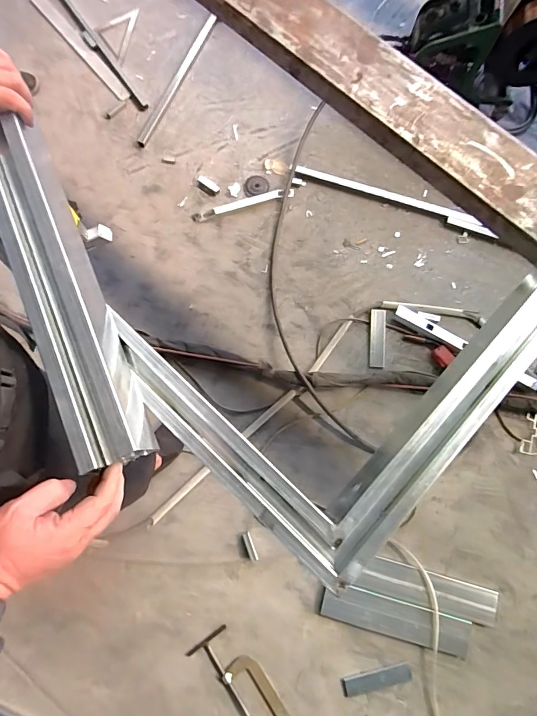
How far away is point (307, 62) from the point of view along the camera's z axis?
0.772 meters

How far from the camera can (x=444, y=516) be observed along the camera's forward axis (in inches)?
50.06

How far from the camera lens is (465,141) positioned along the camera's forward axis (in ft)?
2.469

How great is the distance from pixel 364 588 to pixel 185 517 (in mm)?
575

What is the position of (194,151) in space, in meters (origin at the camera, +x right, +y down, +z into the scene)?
(-0.268, -0.747, 1.460)

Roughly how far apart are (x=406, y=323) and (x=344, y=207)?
47.2 cm

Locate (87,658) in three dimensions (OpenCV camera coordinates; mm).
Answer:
(-513, 853, 1147)

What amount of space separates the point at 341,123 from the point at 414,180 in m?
0.336

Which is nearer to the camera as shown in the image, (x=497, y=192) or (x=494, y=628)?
(x=497, y=192)

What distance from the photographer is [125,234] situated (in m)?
1.400

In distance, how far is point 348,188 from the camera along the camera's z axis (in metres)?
1.459

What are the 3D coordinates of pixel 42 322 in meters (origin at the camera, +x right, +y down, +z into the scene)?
(-0.264, -0.041, 0.472)

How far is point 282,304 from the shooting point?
1.398m

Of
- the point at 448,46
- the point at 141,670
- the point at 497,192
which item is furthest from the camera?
the point at 448,46

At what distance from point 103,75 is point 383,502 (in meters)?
1.722

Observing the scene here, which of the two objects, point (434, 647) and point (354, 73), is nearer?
point (354, 73)

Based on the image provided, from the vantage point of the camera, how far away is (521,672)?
1169 mm

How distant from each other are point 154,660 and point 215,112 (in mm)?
1822

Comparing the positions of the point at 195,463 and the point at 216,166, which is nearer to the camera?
the point at 195,463

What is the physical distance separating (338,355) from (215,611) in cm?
86.4

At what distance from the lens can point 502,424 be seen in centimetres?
133.5

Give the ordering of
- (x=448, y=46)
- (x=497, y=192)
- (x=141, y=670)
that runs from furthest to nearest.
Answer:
(x=448, y=46)
(x=141, y=670)
(x=497, y=192)

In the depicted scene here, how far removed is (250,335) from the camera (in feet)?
4.486
